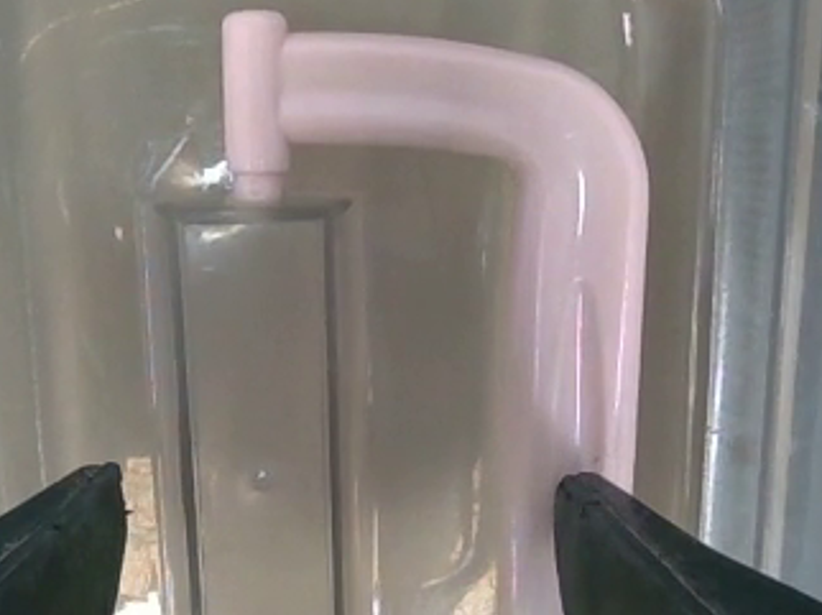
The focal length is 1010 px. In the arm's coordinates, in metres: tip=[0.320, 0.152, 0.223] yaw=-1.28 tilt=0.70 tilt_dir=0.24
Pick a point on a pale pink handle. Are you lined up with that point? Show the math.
Pale pink handle: at (522, 111)
Going straight down, the gripper lands at: (336, 491)
Offset right in the picture ≈ 0.026 m
Offset up in the picture ≈ 0.055 m
Picture right, in the arm's axes = (cos(yaw), sin(yaw)) = (cos(-1.28), sin(-1.28)) = (0.287, -0.958)
Picture up, in the arm's axes = (-sin(yaw), cos(yaw)) = (0.958, 0.287)
Move = offset right × picture right + offset up × picture up = 0.026 × (0.287, -0.958) + 0.055 × (0.958, 0.287) = (0.060, -0.009) m
Goal = tip + move = (0.320, 0.152) + (0.060, -0.009) = (0.380, 0.143) m
Distance to move = √(0.060² + (-0.009)²) = 0.061 m
Lined up (within 0.02 m)? 0.061 ≥ 0.02, so no
